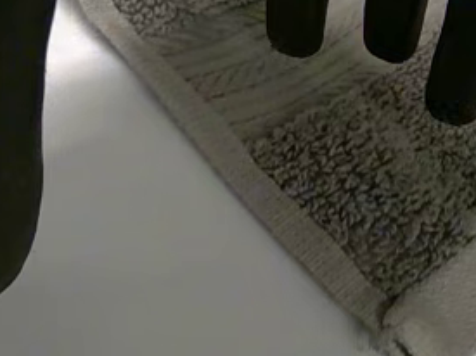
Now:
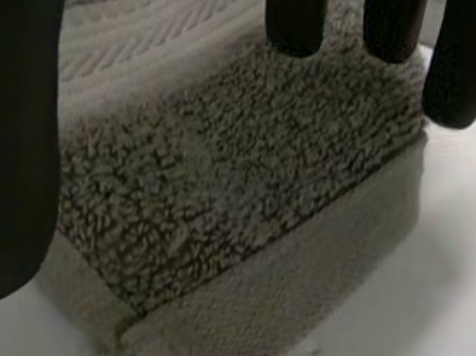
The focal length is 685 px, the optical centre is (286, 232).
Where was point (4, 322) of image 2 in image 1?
[287, 305]
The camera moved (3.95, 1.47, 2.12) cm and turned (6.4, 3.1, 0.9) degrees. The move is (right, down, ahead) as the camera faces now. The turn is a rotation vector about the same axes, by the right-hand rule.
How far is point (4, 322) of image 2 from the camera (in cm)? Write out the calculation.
In image 1: (287, 305)
Lens distortion: small
Corrected for the turn = (287, 305) rotated by (-6.4, -3.1, -0.9) degrees = (251, 384)
Parallax in x = 251 - 4 = 247 px
Pixels from centre = 251 - 286 = -35 px
Depth = (focal length * move right - pixels from centre * move ahead) / parallax = (685 * 3.95 - (-35) * 2.12) / 247 = (2705.75 - (-74.2)) / 247 = 2779.95 / 247 = 11.3 cm
